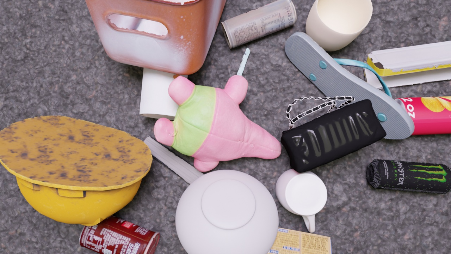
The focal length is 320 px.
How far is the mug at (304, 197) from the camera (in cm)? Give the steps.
Edges: (289, 169), (312, 232)
Real span across the line of sight: about 11.7 cm
Apparent span = sqrt((312 - 289)^2 + (232 - 169)^2) = 67 px
Depth = focal length * real span / apparent span = 320 * 11.7 / 67 = 55.9 cm
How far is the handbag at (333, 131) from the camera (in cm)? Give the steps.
Edges: (288, 156), (378, 119)
Real span across the line of sight: about 16.7 cm
Apparent span = sqrt((378 - 288)^2 + (156 - 119)^2) = 97 px
Depth = focal length * real span / apparent span = 320 * 16.7 / 97 = 55.1 cm
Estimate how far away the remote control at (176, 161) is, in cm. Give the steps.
Edges: (143, 141), (196, 178)
Real span across the line of sight: about 12.4 cm
Apparent span = sqrt((196 - 143)^2 + (178 - 141)^2) = 65 px
Depth = focal length * real span / apparent span = 320 * 12.4 / 65 = 61.0 cm
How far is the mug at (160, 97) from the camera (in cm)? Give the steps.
Edges: (157, 70), (157, 118)
Real span across the line of sight: about 9.0 cm
Apparent span = 118 - 70 = 48 px
Depth = focal length * real span / apparent span = 320 * 9.0 / 48 = 60.0 cm
